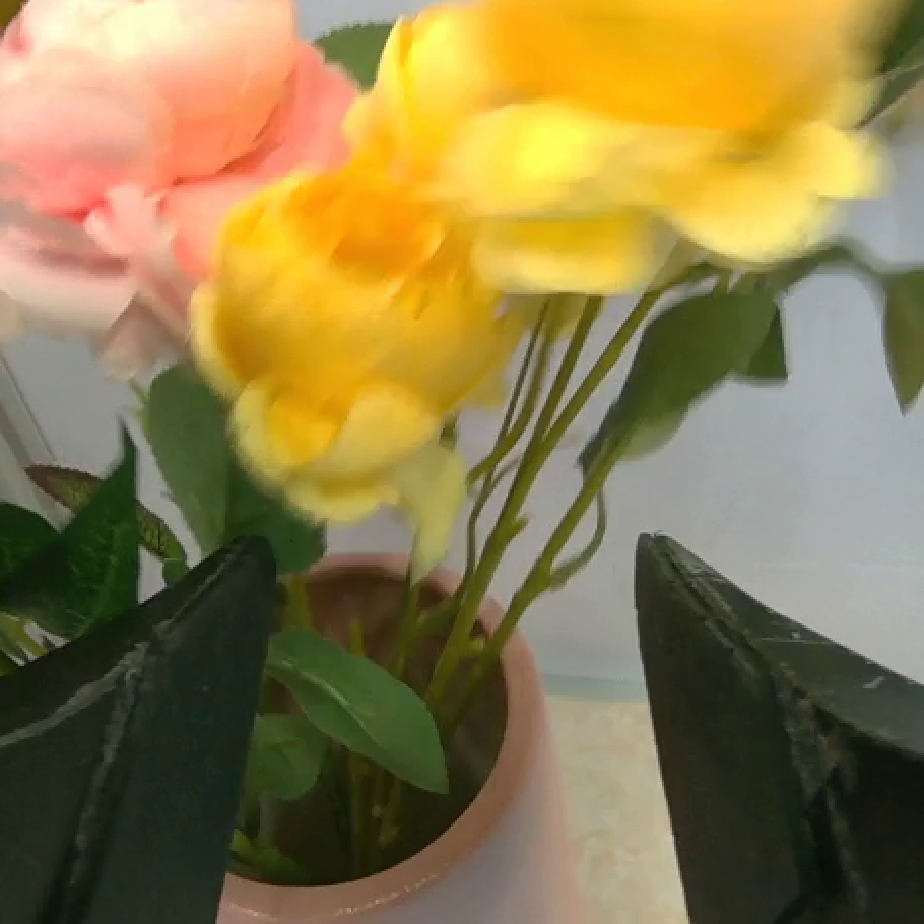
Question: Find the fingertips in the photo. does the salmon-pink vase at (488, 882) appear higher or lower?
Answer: lower

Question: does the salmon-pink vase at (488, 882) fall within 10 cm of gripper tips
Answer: yes

